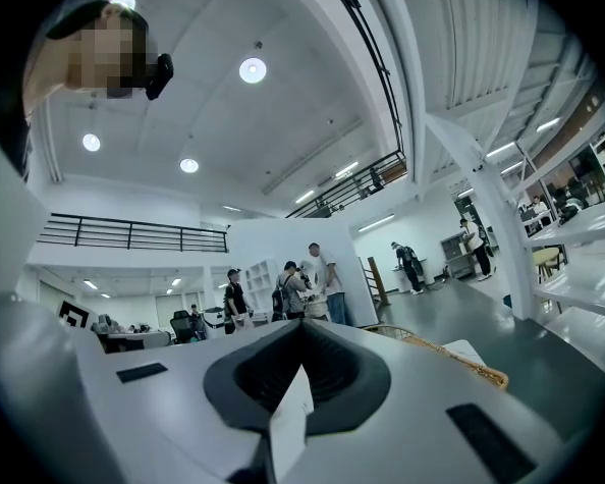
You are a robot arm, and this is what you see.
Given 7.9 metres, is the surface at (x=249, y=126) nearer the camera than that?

yes

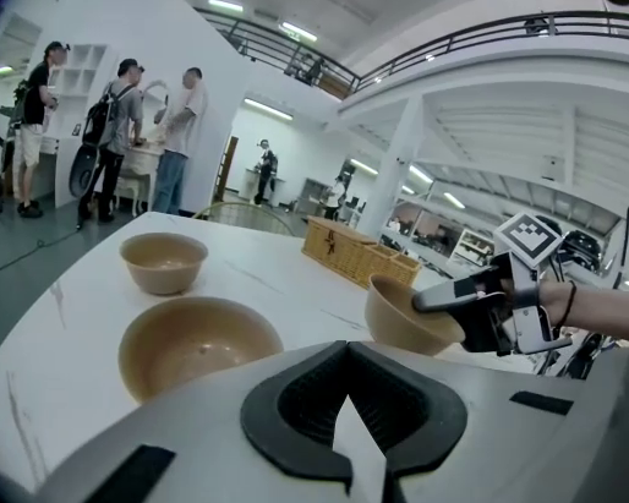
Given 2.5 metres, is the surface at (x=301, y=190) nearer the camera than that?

no

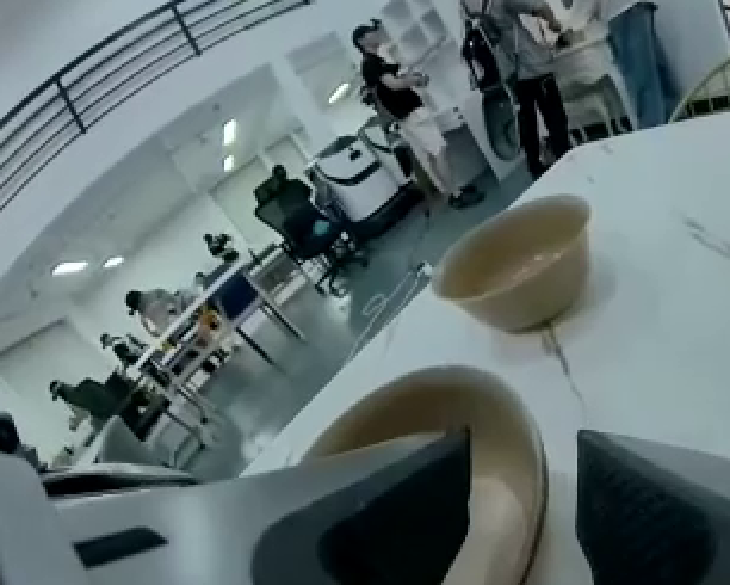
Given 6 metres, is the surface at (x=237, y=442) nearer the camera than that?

yes

